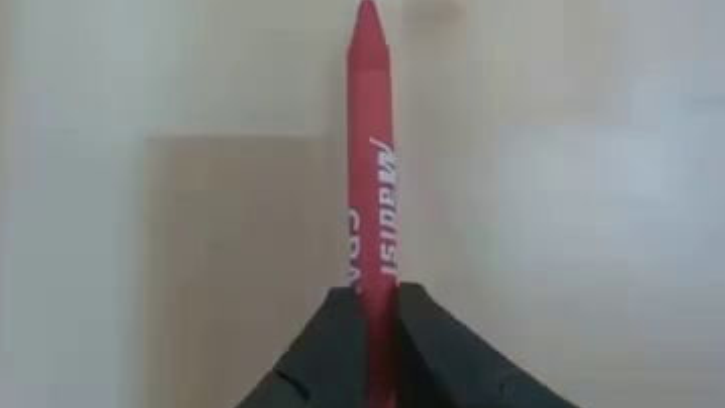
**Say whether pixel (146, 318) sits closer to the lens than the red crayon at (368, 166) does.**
nope

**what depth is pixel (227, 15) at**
I'd say 128 mm.

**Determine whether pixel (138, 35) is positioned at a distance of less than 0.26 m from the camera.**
yep

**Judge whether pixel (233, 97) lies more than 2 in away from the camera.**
yep

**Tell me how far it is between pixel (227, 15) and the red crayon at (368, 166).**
Roughly 48 mm in a straight line.

